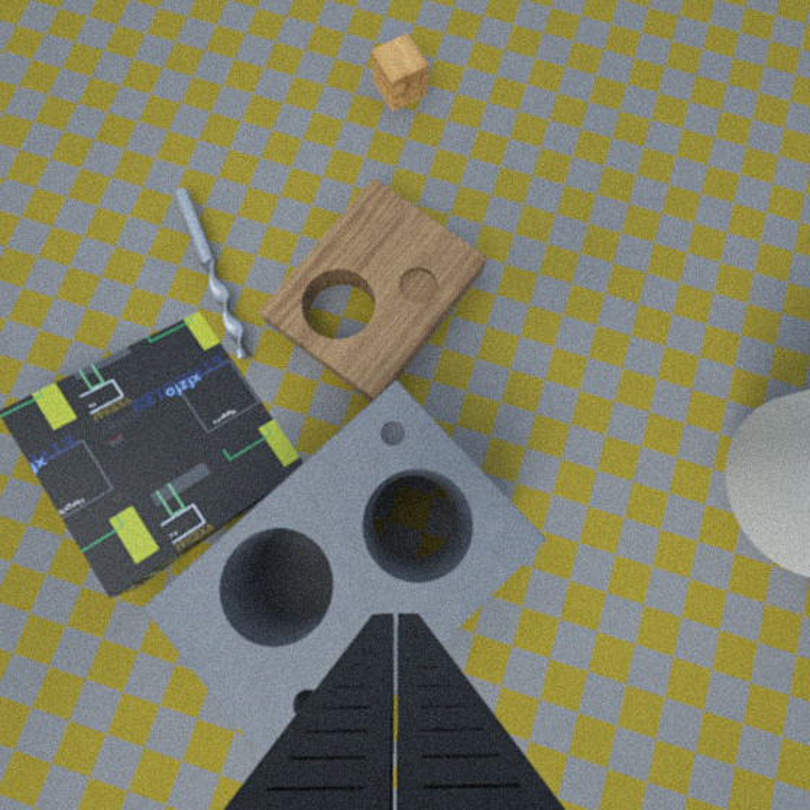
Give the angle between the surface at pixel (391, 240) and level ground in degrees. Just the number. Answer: 0
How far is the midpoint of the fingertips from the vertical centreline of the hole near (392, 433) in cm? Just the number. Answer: 4.6
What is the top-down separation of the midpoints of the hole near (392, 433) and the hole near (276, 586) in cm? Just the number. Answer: 5.8
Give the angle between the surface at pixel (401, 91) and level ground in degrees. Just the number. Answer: 90
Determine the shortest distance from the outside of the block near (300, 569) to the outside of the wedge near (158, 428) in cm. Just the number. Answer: 0.8
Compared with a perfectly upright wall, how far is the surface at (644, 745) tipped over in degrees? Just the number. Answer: 90
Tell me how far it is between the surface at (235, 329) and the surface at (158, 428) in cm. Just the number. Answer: 5.3
